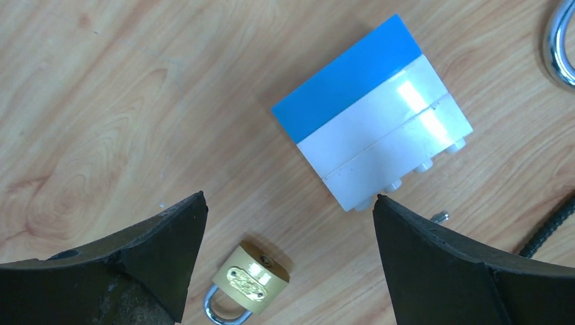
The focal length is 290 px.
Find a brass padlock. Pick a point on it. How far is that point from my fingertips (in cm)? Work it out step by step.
Where the fingertips would meet: at (290, 199), depth ≈ 14.9 cm
Brass padlock: at (250, 277), depth ≈ 16.9 cm
Ahead = object depth - fingertip depth = 16.9 - 14.9 = 2.0 cm
Right of the fingertips ≈ -2.3 cm
Down from the fingertips ≈ 4.8 cm
Distance = sqrt(ahead^2 + right^2 + down^2) = sqrt(2.0^2 + (-2.3)^2 + 4.8^2) = 5.7 cm
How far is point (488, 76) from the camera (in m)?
0.14
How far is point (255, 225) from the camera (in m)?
0.18
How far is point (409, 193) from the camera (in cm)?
15.9
